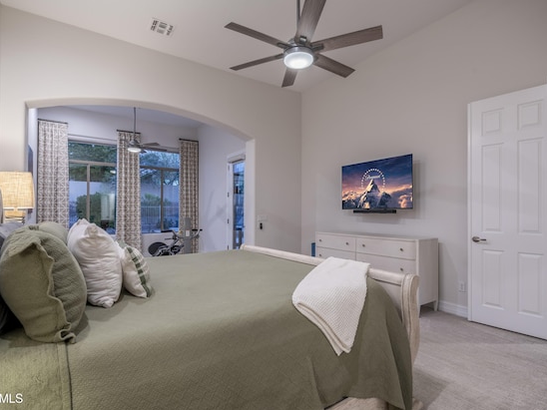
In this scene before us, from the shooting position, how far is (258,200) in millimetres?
4900

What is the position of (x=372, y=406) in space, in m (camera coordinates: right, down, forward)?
(0.50, 1.01, 1.49)

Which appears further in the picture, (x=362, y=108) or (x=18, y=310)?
(x=362, y=108)

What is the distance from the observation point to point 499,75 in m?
3.09

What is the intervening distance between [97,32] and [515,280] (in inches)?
210

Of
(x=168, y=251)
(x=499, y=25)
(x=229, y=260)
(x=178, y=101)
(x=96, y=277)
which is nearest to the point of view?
(x=96, y=277)

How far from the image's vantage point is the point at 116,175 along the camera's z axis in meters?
6.89

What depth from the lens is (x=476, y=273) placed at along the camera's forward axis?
3117mm

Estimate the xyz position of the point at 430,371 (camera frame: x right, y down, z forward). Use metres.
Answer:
(1.14, 1.21, 2.15)

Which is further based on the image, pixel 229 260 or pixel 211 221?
pixel 211 221

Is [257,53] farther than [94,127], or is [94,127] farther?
[94,127]

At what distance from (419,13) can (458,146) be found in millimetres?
1580

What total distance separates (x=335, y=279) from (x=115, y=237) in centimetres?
633

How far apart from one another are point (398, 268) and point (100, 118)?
267 inches

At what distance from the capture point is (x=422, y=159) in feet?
12.2

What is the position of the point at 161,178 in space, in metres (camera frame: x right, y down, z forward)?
(-2.89, -0.69, 7.57)

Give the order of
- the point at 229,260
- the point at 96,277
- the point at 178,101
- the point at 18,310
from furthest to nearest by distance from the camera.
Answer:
1. the point at 178,101
2. the point at 229,260
3. the point at 96,277
4. the point at 18,310

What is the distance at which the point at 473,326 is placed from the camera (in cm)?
300

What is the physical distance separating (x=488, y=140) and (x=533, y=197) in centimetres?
69

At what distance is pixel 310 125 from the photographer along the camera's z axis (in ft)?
17.4

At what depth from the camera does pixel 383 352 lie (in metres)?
1.50

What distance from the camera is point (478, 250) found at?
3.11 meters

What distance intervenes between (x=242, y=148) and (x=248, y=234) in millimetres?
2017
